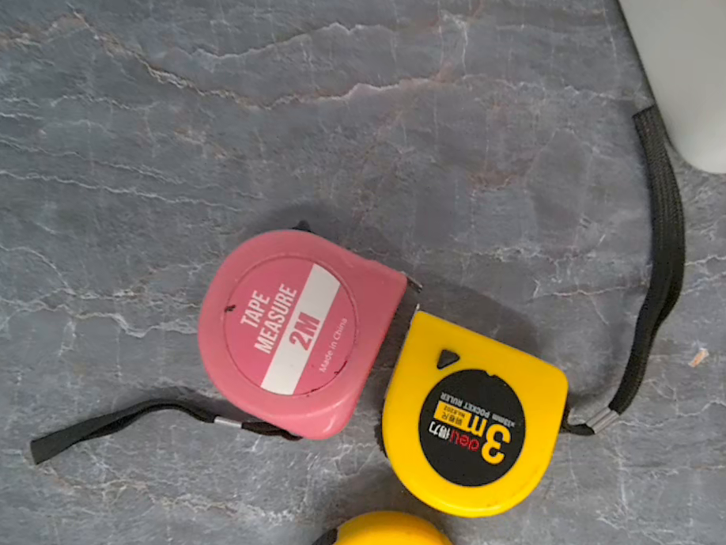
Does a 9 centimetres opening suffice to grasp the pink tape measure at (292, 333) across its width? Answer yes or no. -> Yes.
